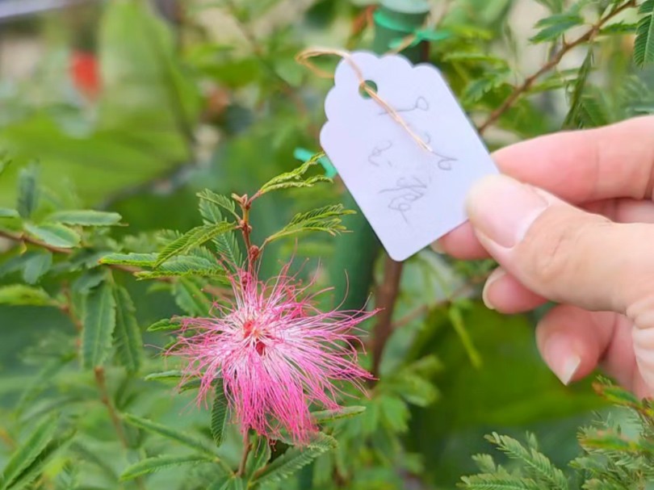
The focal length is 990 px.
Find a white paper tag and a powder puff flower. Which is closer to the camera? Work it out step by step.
White paper tag: pixel (396, 157), depth ≈ 25.8 cm
Powder puff flower: pixel (273, 353), depth ≈ 22.2 cm
Compare the depths: 22.2 < 25.8
Closer: powder puff flower
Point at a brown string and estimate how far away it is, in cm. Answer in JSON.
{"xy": [362, 85], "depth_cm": 25.5}
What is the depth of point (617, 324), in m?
0.296
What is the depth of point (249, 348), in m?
0.219
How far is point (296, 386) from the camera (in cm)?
22.4
